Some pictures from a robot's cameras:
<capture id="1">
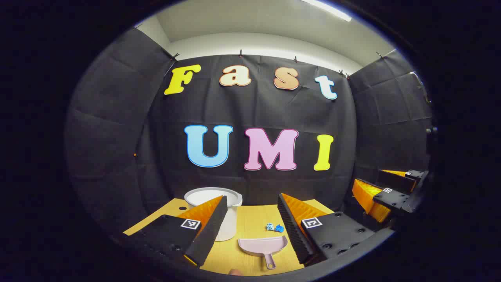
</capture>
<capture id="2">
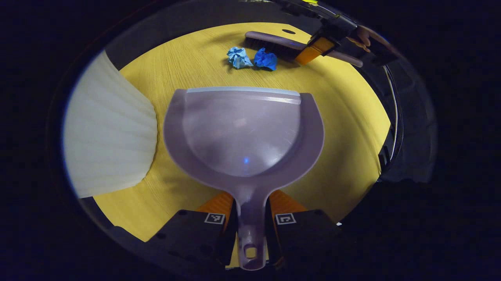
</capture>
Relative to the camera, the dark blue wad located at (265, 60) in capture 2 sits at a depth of 17.0 centimetres.
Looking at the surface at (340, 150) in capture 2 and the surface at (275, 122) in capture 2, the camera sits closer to the surface at (275, 122) in capture 2.
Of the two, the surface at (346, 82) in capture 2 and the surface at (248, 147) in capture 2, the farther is the surface at (346, 82) in capture 2.
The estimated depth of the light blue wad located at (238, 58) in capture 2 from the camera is 15.7 centimetres.
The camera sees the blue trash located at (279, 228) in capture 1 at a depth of 47.3 centimetres.
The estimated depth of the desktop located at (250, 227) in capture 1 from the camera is 52.4 centimetres.
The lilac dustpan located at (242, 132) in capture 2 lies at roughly 16.2 centimetres from the camera.
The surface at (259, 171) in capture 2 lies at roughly 15.5 centimetres from the camera.
